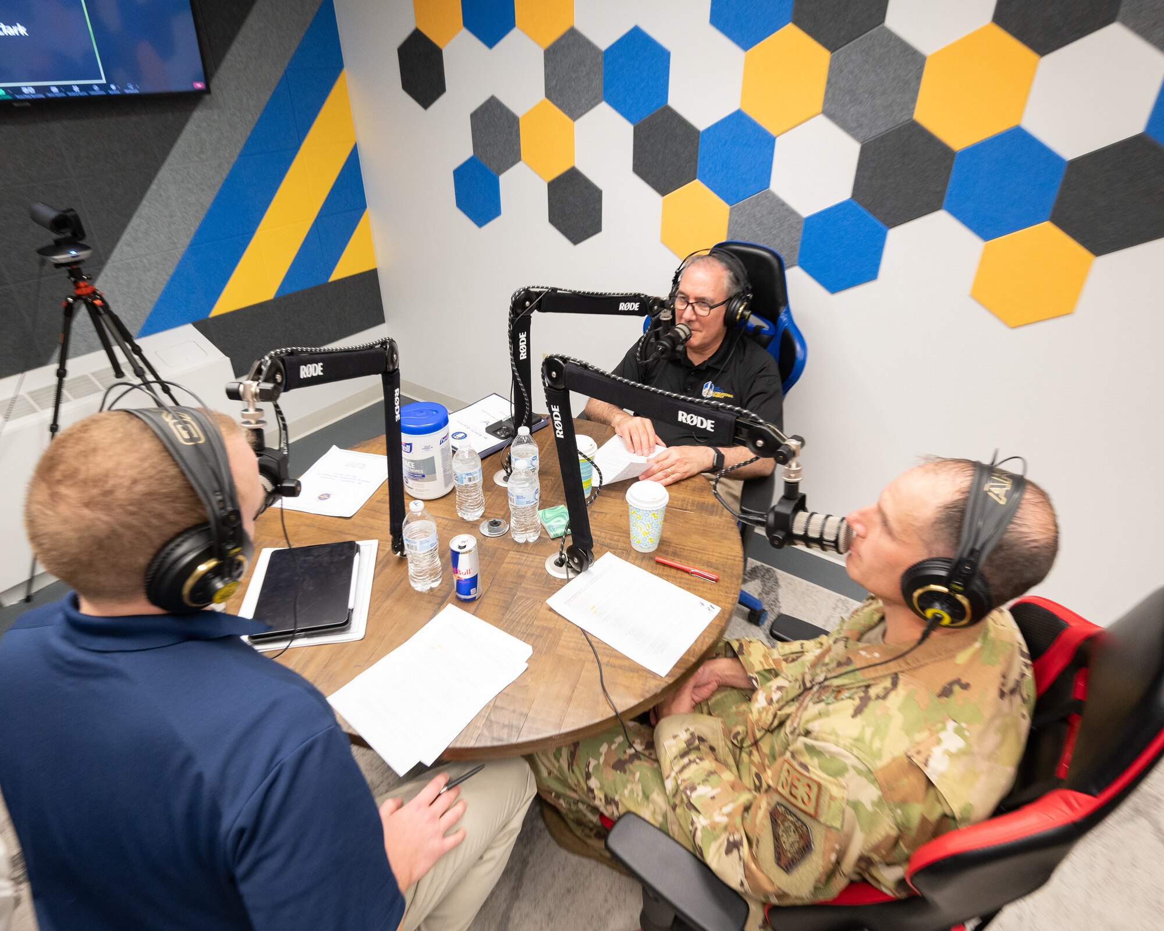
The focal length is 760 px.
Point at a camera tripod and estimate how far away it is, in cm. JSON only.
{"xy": [105, 335], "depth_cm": 198.1}
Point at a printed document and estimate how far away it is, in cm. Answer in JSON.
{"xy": [429, 686], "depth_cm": 106.8}
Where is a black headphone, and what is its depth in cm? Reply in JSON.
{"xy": [202, 543], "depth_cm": 79.4}
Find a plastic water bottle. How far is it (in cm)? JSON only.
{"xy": [421, 548], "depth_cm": 119.9}
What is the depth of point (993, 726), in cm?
89.2
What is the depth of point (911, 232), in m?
1.736
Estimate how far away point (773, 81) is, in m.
1.779
